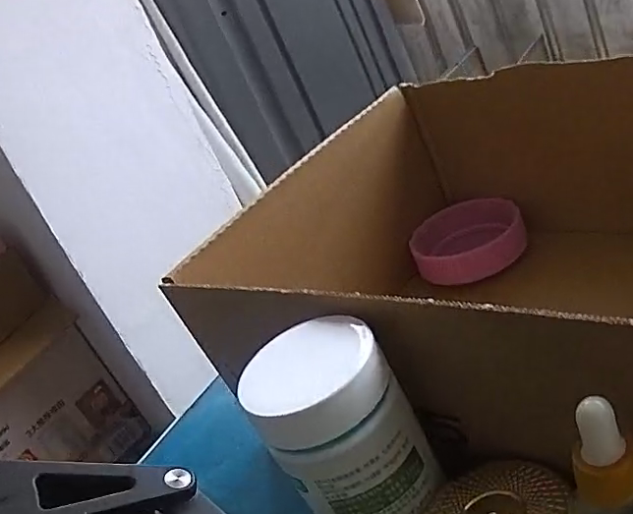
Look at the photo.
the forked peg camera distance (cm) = Not found
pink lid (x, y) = [467, 246]
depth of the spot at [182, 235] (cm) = 110
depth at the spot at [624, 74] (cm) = 35
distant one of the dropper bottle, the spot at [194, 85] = spot at [194, 85]
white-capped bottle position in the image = [333, 429]
